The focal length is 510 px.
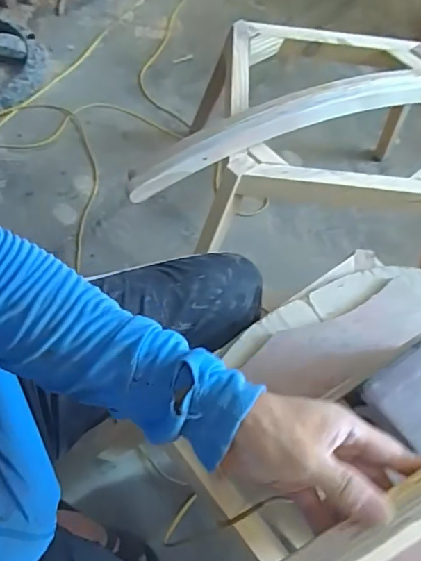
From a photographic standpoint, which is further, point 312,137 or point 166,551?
point 312,137

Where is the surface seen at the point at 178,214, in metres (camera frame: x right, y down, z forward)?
(-0.086, -0.171, 1.331)

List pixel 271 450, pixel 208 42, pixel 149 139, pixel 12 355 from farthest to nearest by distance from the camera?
pixel 208 42
pixel 149 139
pixel 12 355
pixel 271 450

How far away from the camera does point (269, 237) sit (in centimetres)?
132.1

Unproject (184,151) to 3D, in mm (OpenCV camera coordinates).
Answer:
(-46, -223, 889)

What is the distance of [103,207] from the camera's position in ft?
4.36

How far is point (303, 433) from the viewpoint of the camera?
0.32 metres

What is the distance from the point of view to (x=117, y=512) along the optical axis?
3.125 ft

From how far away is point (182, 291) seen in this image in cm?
60.3

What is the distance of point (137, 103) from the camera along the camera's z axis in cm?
151.2

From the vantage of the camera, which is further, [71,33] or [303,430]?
[71,33]

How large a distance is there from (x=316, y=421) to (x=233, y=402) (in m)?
0.06

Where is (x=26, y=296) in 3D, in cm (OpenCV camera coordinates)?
(-13.0, 1.2, 35.4)

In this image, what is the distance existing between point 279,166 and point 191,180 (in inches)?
17.14

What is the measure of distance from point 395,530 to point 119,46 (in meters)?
1.69

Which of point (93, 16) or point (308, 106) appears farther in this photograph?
point (93, 16)

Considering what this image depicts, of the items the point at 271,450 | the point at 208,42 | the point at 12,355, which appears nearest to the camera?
the point at 271,450

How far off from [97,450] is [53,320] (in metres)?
0.71

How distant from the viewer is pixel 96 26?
1.70 metres

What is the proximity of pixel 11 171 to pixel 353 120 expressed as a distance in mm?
958

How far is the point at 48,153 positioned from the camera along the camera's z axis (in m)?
1.38

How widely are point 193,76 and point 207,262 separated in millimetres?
1225

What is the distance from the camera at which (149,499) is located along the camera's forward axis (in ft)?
3.18
